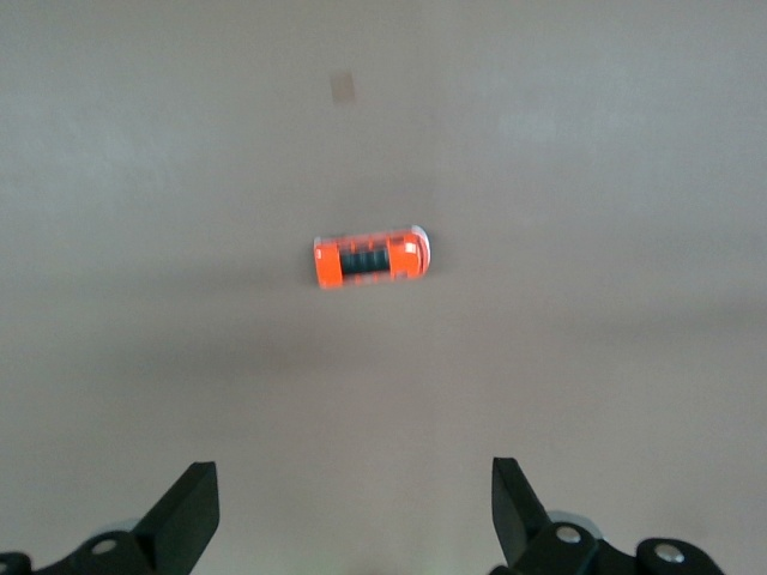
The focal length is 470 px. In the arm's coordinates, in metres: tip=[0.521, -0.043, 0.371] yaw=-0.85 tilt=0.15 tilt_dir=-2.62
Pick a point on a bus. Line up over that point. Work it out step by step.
Bus: pixel (370, 256)
Going straight down, the gripper lands at: (387, 276)
Gap right in the image ≈ -0.017 m
Gap up in the image ≈ 0.022 m
Image right, in the arm's axes = (cos(yaw), sin(yaw)) = (cos(-0.85), sin(-0.85)) = (0.660, -0.751)
Image up, in the arm's axes = (-sin(yaw), cos(yaw)) = (0.751, 0.660)
Move = gap right × image right + gap up × image up = -0.017 × (0.660, -0.751) + 0.022 × (0.751, 0.660) = (0.005, 0.027) m
New position = tip + move = (0.521, -0.043) + (0.005, 0.027) = (0.526, -0.016) m
Distance to move = √(0.005² + 0.027²) = 0.027 m
Lined up already (within 0.02 m)? 0.027 ≥ 0.02, so no
